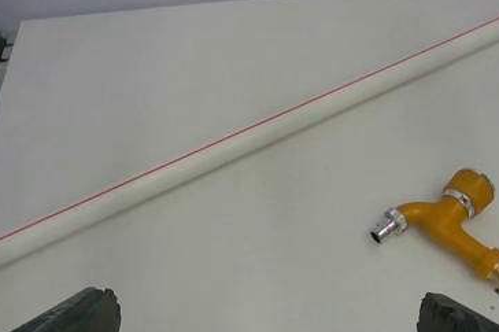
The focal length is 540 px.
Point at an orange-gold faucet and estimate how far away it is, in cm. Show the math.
Pixel: (466, 194)
Edge pixels: (444, 246), (472, 170)
Span in the image = sqrt((472 - 444)^2 + (246 - 170)^2) = 81 px
Physical span ≈ 7.1 cm
Depth = focal length * physical span / span in the image = 540 * 7.1 / 81 = 47.3 cm
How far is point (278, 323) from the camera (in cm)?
42.3
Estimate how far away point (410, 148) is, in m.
0.520
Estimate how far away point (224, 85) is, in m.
0.583
